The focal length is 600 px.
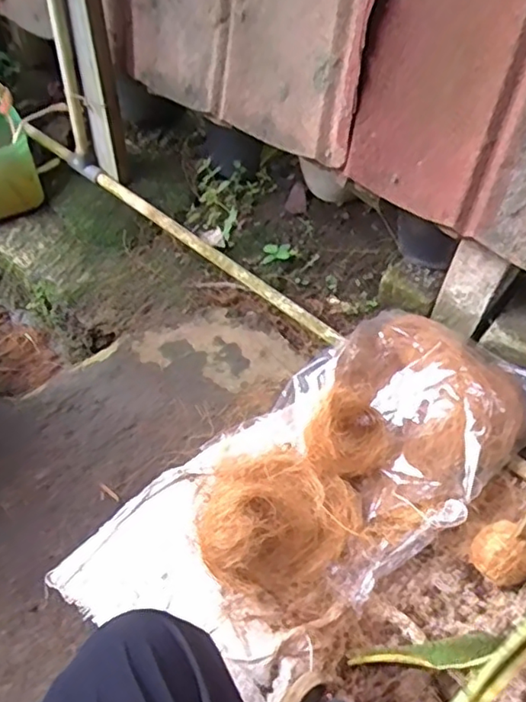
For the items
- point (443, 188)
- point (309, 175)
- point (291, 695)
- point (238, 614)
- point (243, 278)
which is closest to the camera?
point (291, 695)

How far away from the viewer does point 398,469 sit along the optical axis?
803 mm

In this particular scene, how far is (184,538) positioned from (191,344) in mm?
350

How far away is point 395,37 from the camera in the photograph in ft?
2.42

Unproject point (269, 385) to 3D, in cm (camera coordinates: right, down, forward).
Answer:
(1.0, 5.7, 96.1)

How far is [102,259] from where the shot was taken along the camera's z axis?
116.3cm

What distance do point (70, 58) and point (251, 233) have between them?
44.9 centimetres

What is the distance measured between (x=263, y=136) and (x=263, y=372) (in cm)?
37.6

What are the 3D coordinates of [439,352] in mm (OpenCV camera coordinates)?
(254, 4, 885)

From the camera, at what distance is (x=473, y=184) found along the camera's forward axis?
760 millimetres

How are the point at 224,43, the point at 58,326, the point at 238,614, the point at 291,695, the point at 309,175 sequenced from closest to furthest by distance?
1. the point at 291,695
2. the point at 238,614
3. the point at 224,43
4. the point at 58,326
5. the point at 309,175

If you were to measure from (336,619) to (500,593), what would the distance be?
0.22 m

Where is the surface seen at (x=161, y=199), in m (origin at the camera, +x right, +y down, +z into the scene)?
(-0.202, -0.297, 1.195)

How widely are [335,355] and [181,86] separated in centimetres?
52.7

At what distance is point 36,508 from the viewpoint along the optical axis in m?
0.81

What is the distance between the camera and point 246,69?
92.8cm

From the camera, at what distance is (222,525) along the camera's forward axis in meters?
0.68

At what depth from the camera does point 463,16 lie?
2.225 ft

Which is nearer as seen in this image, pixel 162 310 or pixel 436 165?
pixel 436 165

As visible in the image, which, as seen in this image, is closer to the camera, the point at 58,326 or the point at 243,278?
the point at 243,278

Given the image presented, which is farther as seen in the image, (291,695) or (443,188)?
(443,188)

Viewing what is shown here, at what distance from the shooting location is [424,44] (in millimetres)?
724

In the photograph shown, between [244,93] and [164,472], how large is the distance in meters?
0.59
